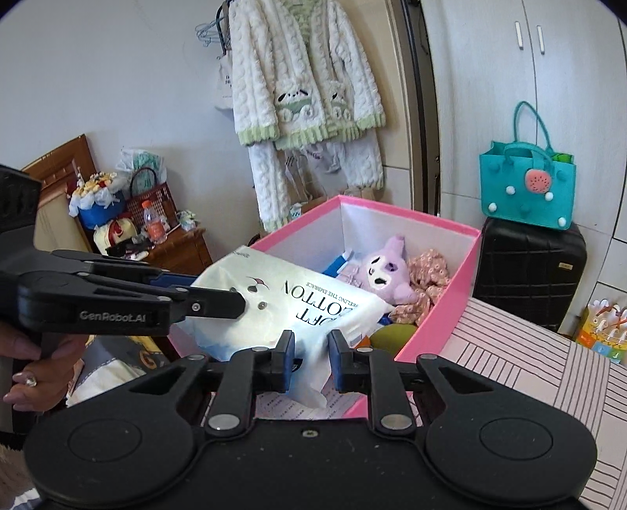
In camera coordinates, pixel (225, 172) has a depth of 143.2 centimetres.
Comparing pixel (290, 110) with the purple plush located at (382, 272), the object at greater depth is pixel (290, 110).
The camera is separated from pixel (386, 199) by 129.7 centimetres.
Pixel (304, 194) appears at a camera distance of 158.0 centimetres.
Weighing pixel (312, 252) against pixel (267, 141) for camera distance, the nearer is pixel (312, 252).
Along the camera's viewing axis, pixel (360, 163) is 117.0 centimetres out.
